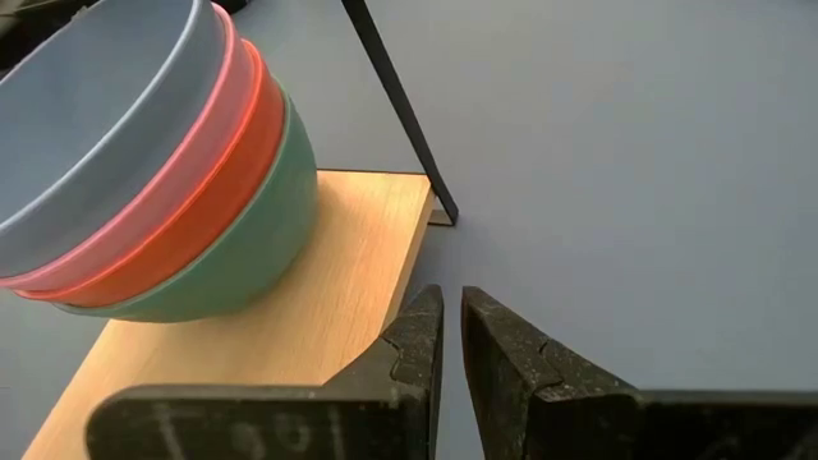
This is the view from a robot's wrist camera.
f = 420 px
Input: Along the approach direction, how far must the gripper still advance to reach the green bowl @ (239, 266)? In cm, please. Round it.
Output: 6
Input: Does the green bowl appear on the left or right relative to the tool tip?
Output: left
